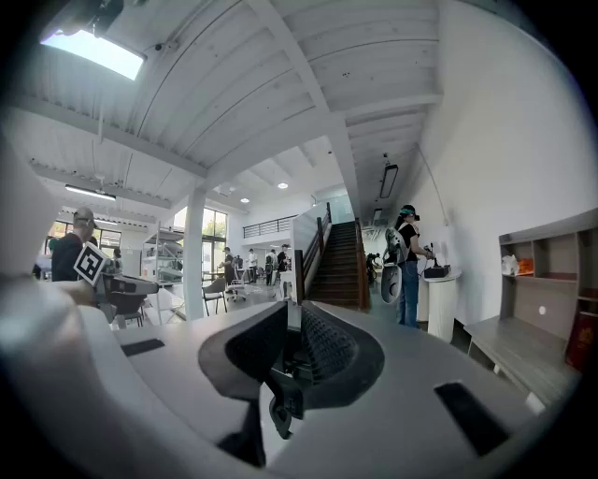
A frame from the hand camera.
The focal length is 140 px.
**Say the depth of the point at <186, 308>. (Unit: m) Round it. Answer in a sentence.**
The camera's distance to the point at <186, 308> comes out to 1.8 metres.

**For this image, determine the depth of the point at <232, 109>. (Unit: m) Round it. Answer in a sentence.**
The depth of the point at <232, 109> is 1.1 metres.

**The point at <318, 118> is how far from the camera? (Unit: m) Round it. Answer in a sentence.**
The point at <318, 118> is at a depth of 1.2 metres.

**Give me the range from the camera to the point at <268, 151>. (Unit: m) Round it. Answer in a sentence.**
Relative to the camera, the point at <268, 151> sits at a depth of 1.6 metres.

**Determine the distance from the point at <386, 157> to the point at <352, 138>. (Unit: m) Round it. Answer in a sentence.**
As the crow flies, the point at <386, 157> to the point at <352, 138> is 0.8 metres.

**Guess how far the point at <400, 305> is from the lens. (Unit: m) Round it. Answer in a sentence.**
The photo places the point at <400, 305> at a depth of 1.5 metres.

**Is it the point at <352, 138> or the point at <386, 157> that's farther from the camera? Answer in a sentence.**
Comparing the point at <386, 157> and the point at <352, 138>, the more distant object is the point at <386, 157>.

